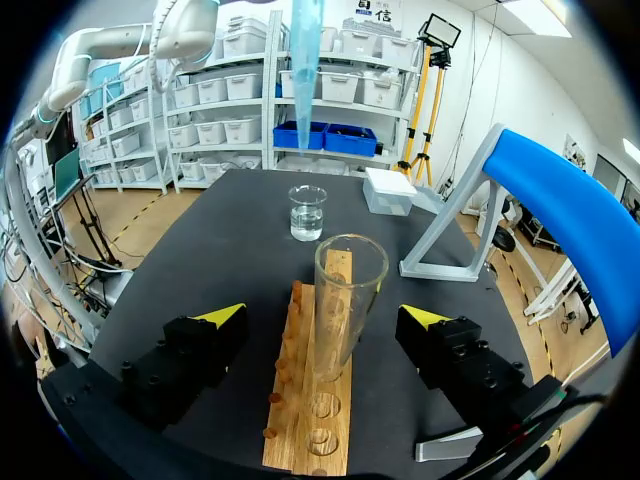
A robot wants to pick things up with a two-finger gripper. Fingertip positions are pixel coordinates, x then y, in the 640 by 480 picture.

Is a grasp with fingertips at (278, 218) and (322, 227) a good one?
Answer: No

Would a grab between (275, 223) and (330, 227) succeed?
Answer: No

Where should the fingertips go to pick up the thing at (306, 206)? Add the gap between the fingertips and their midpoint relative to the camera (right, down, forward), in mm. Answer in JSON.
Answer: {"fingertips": [[282, 208], [331, 210]], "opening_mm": 85, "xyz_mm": [-30, -43, 365]}

